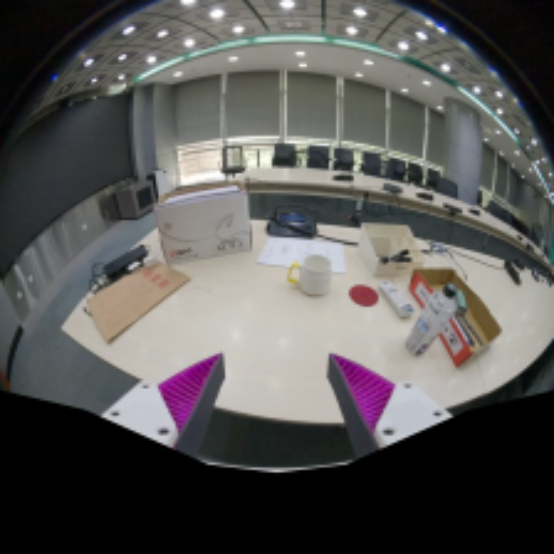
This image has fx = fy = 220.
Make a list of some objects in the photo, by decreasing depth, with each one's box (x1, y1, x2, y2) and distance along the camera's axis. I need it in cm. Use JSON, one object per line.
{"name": "black office chair", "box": [425, 168, 440, 190], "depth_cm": 448.2}
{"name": "black office chair", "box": [408, 163, 423, 185], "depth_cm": 432.2}
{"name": "black office chair", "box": [334, 148, 354, 171], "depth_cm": 422.5}
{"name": "black office chair", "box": [272, 143, 297, 168], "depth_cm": 412.7}
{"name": "black office chair", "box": [307, 146, 329, 168], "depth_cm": 409.4}
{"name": "black office chair", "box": [386, 158, 406, 181], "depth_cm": 408.4}
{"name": "black office chair", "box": [361, 151, 381, 176], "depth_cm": 378.8}
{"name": "black office chair", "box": [435, 178, 458, 198], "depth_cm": 252.4}
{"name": "black electronic device", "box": [267, 208, 317, 237], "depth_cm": 90.6}
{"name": "white paper sheet", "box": [257, 237, 346, 272], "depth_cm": 78.9}
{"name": "white cardboard box", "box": [153, 181, 252, 262], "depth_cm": 65.4}
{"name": "black electronic device", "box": [104, 245, 148, 282], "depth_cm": 63.7}
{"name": "red round coaster", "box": [349, 284, 378, 307], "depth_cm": 59.2}
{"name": "white power strip", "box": [378, 282, 413, 319], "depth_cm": 57.6}
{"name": "white mug", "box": [287, 255, 331, 297], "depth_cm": 55.3}
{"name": "white plastic bottle", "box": [406, 282, 458, 356], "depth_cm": 33.3}

